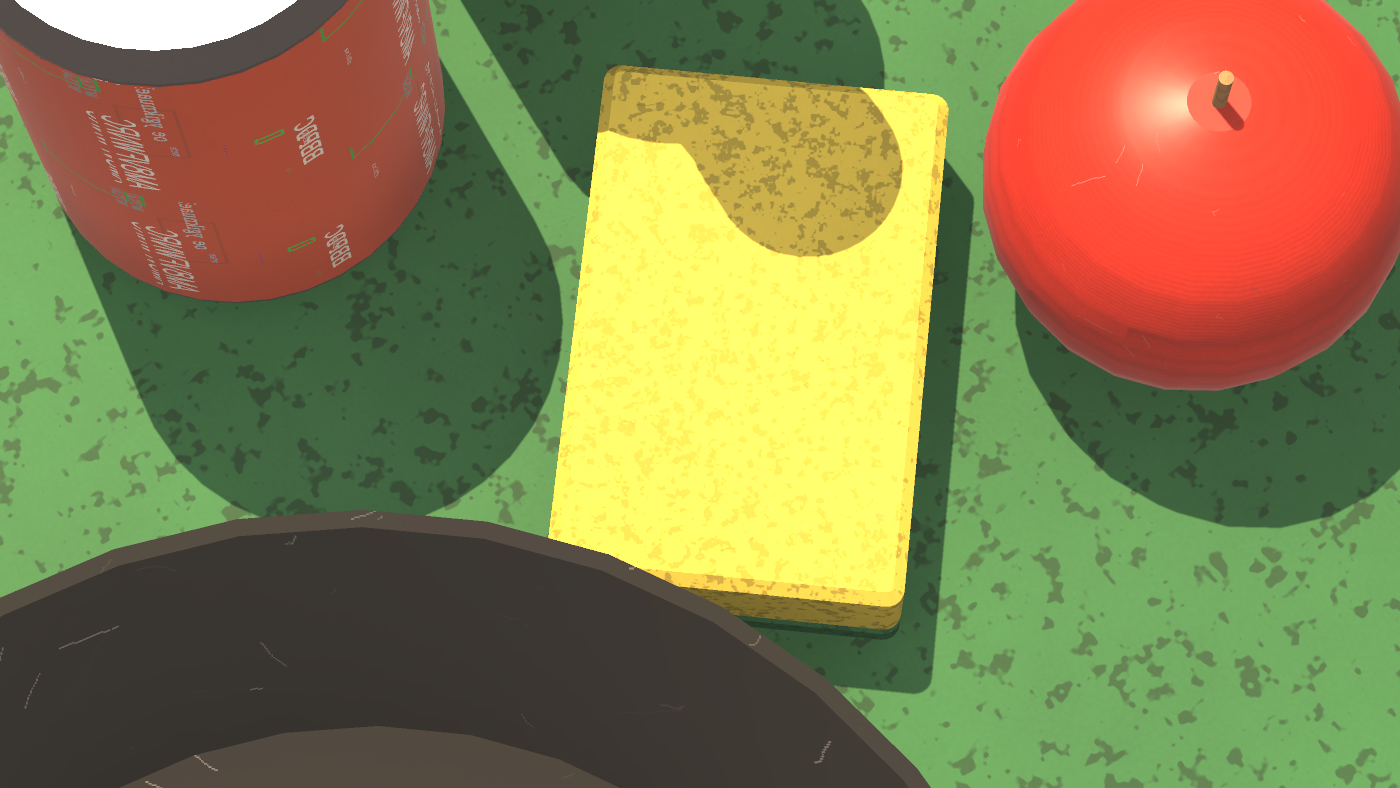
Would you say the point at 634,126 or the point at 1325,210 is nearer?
the point at 1325,210

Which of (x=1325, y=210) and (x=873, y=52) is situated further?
(x=873, y=52)

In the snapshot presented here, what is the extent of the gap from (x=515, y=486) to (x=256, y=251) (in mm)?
63

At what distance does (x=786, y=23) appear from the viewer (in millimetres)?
738

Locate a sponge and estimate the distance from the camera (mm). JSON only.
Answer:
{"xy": [754, 342], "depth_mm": 691}

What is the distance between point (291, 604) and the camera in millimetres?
672

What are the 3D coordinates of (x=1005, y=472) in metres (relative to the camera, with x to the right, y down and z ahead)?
(0.054, 0.014, 0.710)

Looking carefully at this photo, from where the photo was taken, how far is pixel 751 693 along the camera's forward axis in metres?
0.66

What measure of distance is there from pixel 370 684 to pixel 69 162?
10.3cm

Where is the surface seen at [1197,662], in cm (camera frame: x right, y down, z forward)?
(8.7, 4.7, 69.9)

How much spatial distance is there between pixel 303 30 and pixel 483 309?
4.30 inches

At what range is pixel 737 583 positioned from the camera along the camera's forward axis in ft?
2.23

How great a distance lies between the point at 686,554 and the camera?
68.0 centimetres

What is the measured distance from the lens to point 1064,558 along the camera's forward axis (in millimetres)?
705

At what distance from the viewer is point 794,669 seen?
653 millimetres

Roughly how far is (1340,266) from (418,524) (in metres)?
0.16

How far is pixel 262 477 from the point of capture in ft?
2.33
